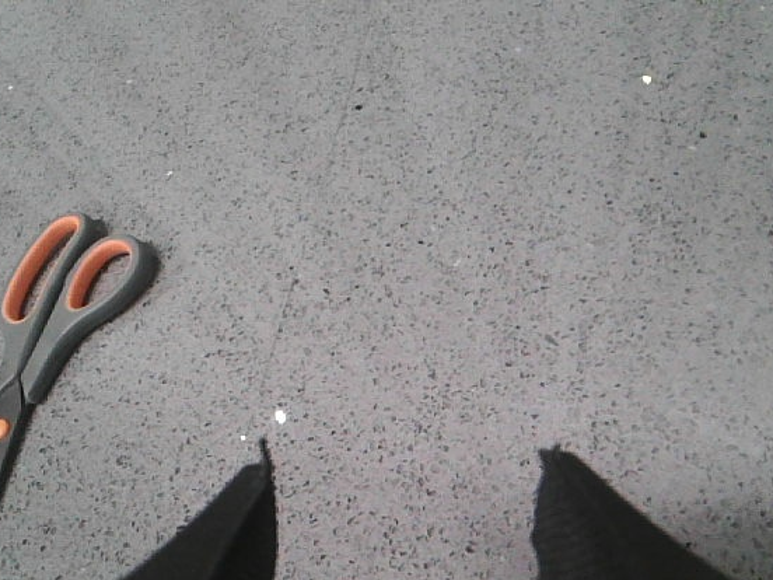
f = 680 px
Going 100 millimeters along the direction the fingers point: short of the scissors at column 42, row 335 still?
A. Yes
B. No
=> A
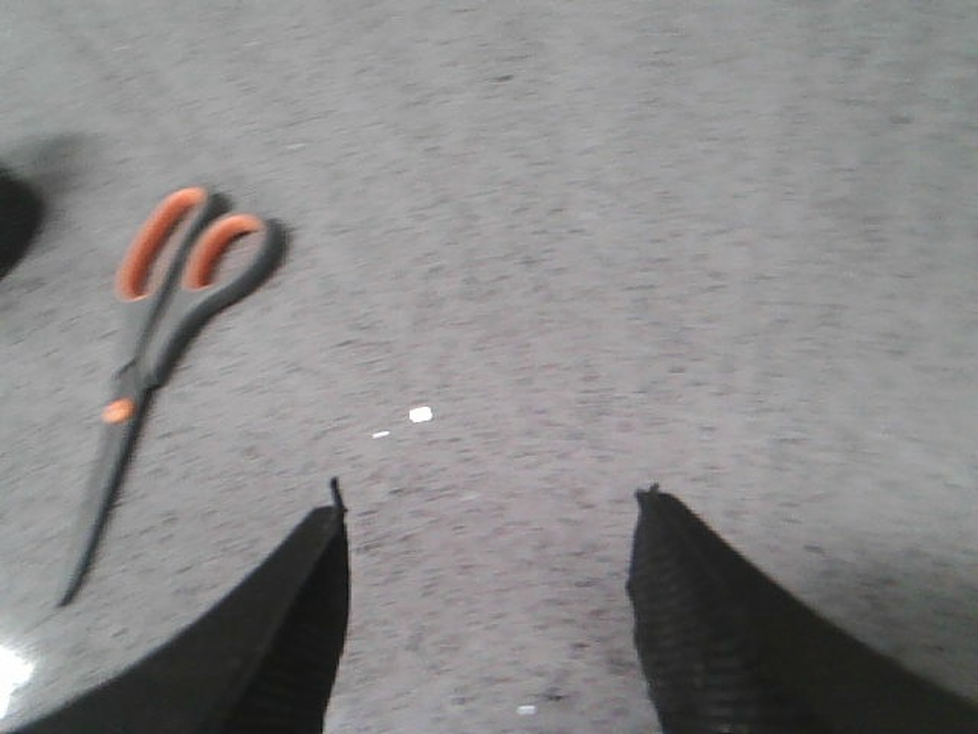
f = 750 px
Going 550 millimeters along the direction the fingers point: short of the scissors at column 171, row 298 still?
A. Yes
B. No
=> B
